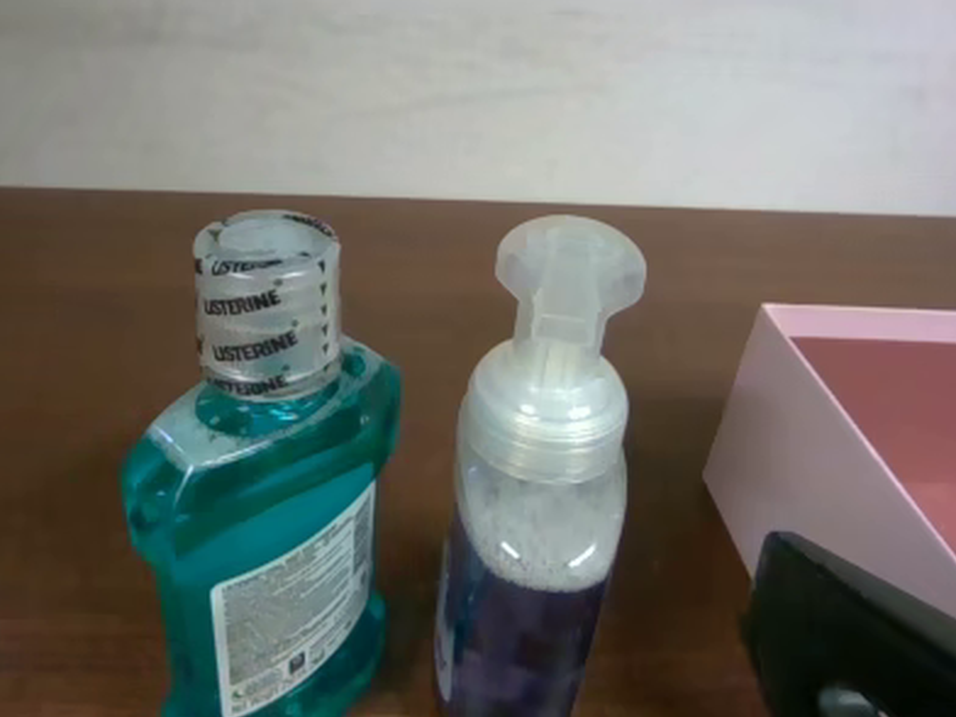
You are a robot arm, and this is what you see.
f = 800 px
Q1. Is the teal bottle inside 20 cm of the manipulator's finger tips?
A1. yep

